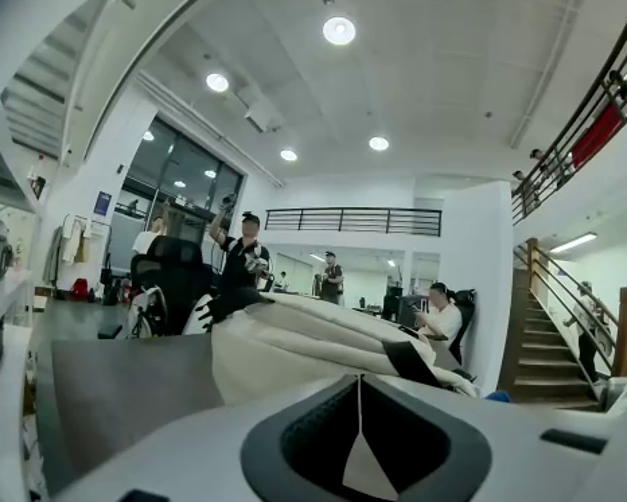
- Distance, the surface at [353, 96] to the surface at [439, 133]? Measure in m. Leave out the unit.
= 2.58
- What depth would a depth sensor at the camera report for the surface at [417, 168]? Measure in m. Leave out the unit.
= 5.65
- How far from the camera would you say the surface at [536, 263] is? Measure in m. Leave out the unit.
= 2.45
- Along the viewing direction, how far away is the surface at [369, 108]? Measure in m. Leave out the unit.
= 4.73
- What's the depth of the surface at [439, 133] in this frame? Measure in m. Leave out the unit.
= 4.70
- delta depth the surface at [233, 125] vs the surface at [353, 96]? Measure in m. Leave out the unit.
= 0.97
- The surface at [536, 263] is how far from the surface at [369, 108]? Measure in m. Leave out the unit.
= 5.35
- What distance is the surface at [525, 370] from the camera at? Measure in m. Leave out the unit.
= 1.34
